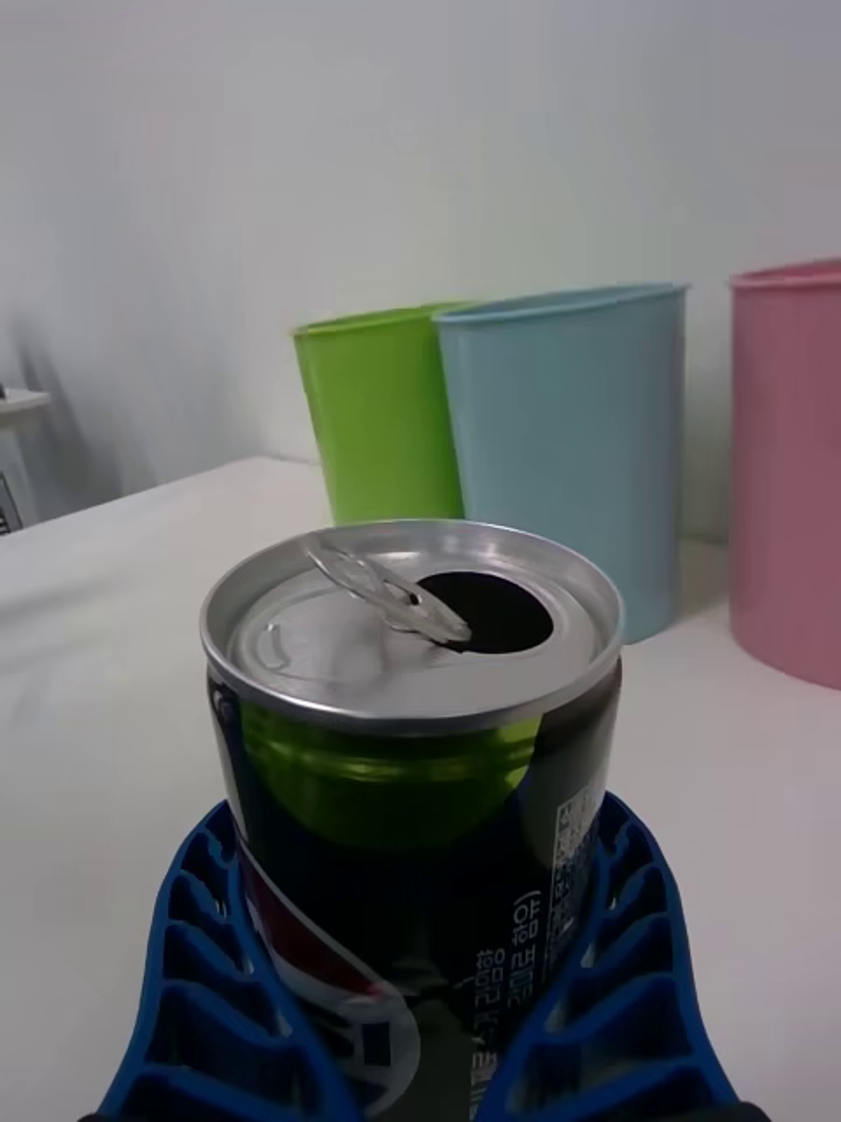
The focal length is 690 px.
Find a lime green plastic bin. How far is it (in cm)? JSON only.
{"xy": [377, 404], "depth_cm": 51.8}
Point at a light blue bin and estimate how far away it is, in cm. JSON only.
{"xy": [582, 423], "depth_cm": 40.3}
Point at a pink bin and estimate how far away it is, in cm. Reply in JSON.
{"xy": [787, 340], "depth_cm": 34.1}
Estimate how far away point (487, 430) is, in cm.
42.8
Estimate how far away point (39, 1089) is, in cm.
24.5
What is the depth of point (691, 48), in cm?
47.4
